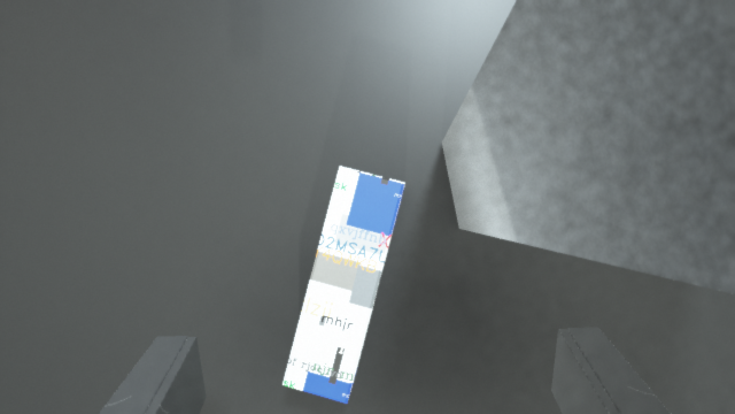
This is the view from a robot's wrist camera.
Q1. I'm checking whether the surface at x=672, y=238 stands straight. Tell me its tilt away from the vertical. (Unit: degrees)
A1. 0

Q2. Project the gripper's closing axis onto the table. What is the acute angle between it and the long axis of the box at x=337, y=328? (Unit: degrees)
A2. 74

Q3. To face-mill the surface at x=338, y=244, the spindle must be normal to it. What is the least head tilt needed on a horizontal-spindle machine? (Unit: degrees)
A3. 90

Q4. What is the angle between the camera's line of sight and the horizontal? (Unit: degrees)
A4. 86

